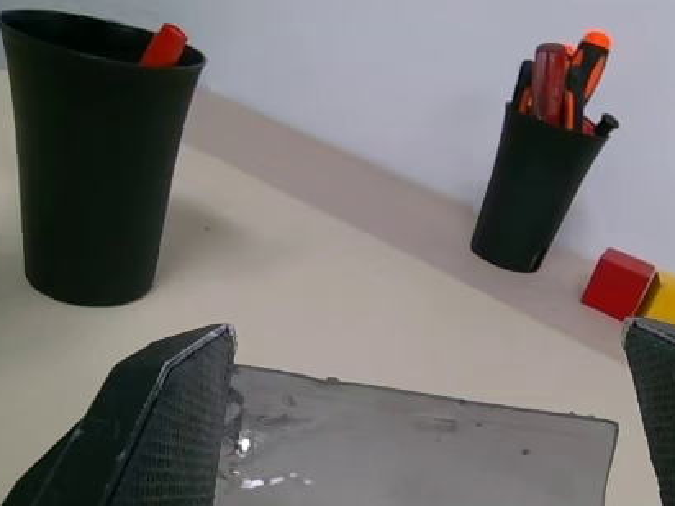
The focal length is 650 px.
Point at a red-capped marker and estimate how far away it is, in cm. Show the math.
Pixel: (164, 43)
Opposite edges: (155, 67), (178, 26)
Size in pixels = √((178 − 155)² + (67 − 26)²) = 47 px
Actual size ≈ 1.9 cm
Depth = focal length × actual size ÷ size in pixels = 650 × 1.9 ÷ 47 = 26.3 cm
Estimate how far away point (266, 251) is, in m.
0.41
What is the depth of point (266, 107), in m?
0.74
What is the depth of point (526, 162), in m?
0.48
